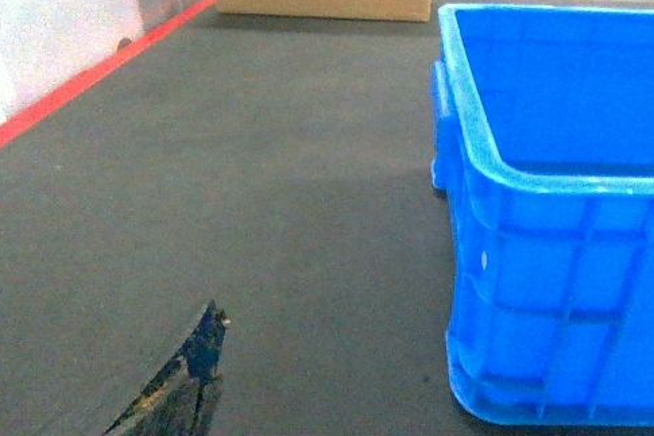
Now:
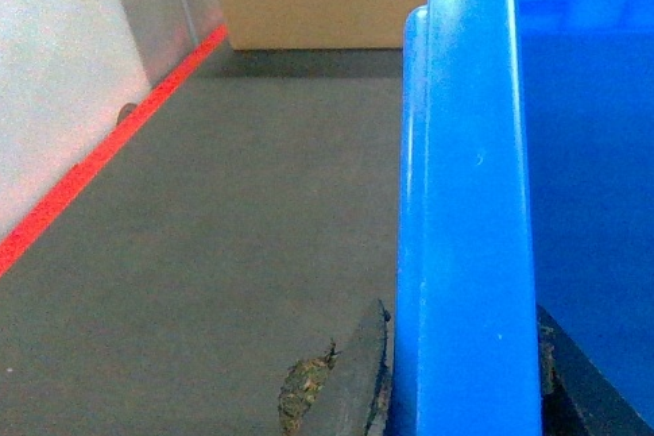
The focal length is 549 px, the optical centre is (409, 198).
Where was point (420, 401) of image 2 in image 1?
moved
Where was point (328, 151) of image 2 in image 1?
[311, 70]
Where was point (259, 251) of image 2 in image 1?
[260, 116]
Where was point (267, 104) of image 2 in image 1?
[254, 44]
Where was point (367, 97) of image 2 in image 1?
[341, 44]
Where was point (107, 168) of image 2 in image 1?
[116, 70]
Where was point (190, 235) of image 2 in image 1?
[200, 107]
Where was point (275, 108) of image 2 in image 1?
[262, 46]
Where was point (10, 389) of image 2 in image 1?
[62, 175]
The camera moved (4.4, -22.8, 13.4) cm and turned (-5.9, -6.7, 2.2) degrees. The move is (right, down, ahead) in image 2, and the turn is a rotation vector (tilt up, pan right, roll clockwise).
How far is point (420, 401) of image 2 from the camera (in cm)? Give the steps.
Same point in image 1: it moved, so can't triangulate
Estimated depth ≈ 6.6 cm
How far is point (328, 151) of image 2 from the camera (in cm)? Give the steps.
Same point in image 1: (311, 70)
Lens distortion: small
Corrected for the turn = (311, 70) rotated by (5.9, 6.7, -2.2) degrees = (368, 14)
Disparity in y = 14 − 151 = -137 px
Pixels from centre = 14 − 198 = -184 px
Depth = (focal length × move down − pixels from centre × move ahead) ÷ disparity = (549 × (-22.8) − (-184) × 13.4) ÷ (-137) = (-12517.2 − (-2465.6)) ÷ (-137) = -10051.6 ÷ (-137) = 73.4 cm
